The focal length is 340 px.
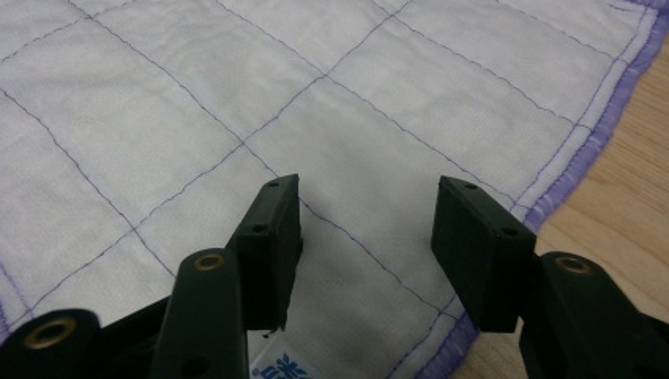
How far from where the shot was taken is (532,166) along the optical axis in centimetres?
12.5

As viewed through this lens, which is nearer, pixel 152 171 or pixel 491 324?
pixel 491 324

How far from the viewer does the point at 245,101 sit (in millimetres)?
136

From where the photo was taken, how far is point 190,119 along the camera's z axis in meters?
0.13

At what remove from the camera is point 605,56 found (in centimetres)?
15.1

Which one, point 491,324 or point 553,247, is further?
point 553,247

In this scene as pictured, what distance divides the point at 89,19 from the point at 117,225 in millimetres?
105

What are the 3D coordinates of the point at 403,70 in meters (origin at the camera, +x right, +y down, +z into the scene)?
(0.029, -0.050, 0.143)

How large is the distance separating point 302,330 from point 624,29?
0.637ft

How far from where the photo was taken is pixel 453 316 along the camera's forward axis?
3.57 inches

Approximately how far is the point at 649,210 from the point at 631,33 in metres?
0.09

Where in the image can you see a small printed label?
(286,371)

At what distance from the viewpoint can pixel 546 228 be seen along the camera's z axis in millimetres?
115

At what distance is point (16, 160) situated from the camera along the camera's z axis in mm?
121

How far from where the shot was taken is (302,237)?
99 millimetres

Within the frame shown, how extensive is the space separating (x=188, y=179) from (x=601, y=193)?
147 mm

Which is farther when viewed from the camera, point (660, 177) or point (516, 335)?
point (660, 177)

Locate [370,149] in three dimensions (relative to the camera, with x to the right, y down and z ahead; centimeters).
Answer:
(1.3, -1.5, 12.7)

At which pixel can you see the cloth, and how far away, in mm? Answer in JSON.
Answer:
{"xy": [239, 95], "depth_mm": 137}
